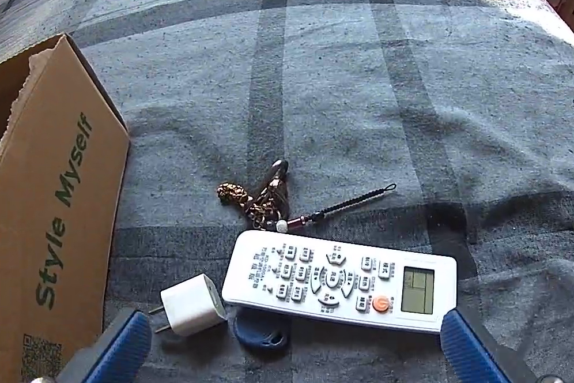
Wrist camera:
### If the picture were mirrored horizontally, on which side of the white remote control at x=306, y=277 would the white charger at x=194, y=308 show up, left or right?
right

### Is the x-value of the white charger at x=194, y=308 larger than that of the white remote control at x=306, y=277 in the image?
no

